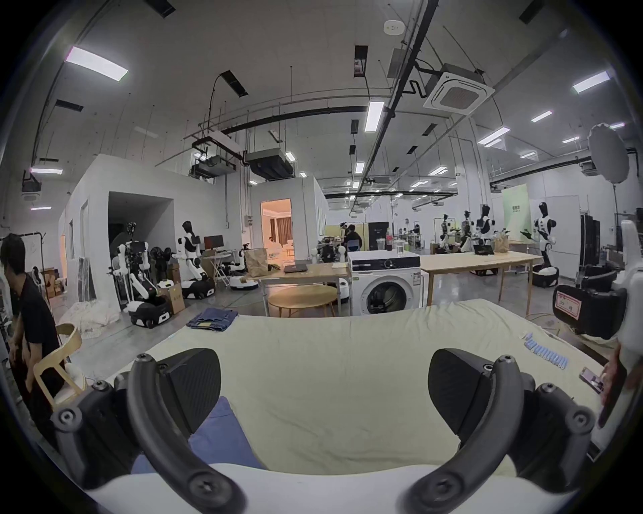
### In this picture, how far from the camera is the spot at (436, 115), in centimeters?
~469.9 centimeters

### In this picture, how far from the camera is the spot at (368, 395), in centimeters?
~47.0 centimeters

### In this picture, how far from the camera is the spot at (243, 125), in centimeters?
~329.9 centimeters

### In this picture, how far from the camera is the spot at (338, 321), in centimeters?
~104.9 centimeters

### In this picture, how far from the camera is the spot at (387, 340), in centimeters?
~77.7 centimeters

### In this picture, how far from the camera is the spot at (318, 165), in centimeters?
~844.1 centimeters

